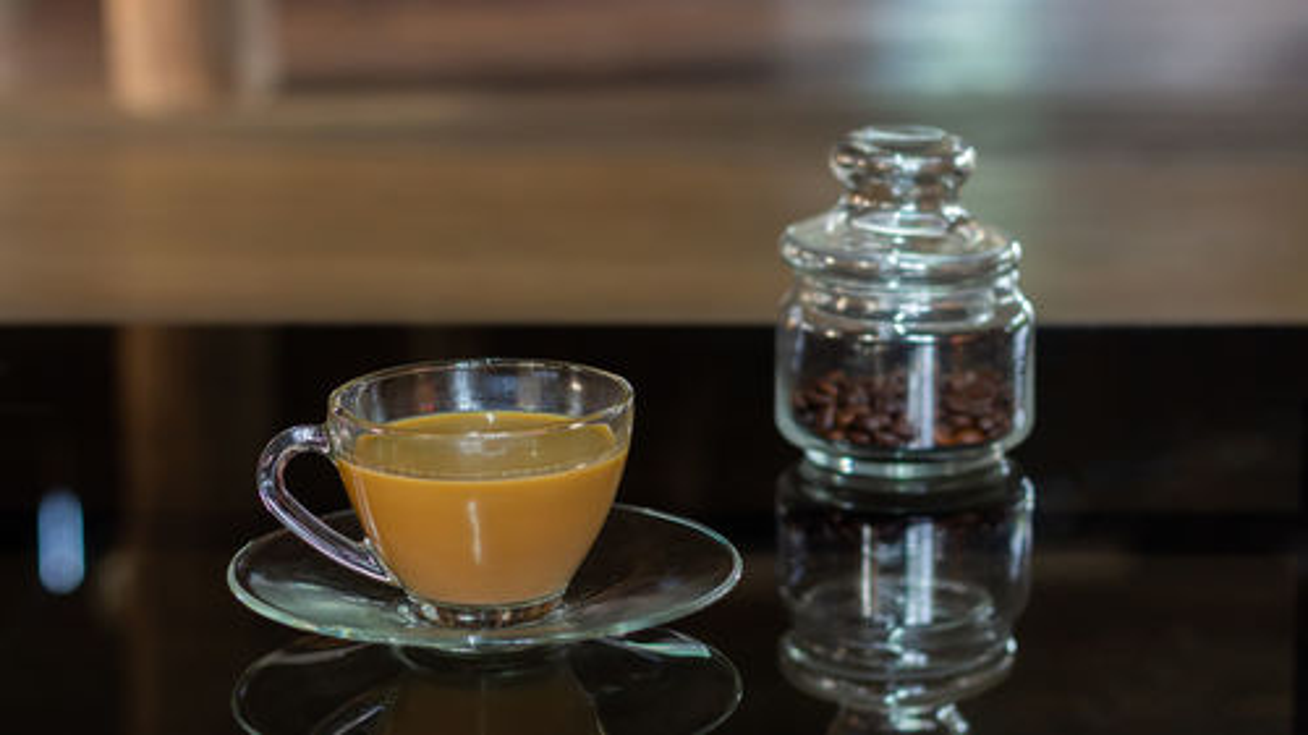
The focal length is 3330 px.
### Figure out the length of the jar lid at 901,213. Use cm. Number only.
7.6

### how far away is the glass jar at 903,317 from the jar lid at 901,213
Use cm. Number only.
3.5

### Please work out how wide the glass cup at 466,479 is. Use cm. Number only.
7.4

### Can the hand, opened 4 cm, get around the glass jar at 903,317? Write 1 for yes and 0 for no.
0

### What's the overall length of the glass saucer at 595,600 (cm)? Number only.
14.0

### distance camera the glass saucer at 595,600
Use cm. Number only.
93.3

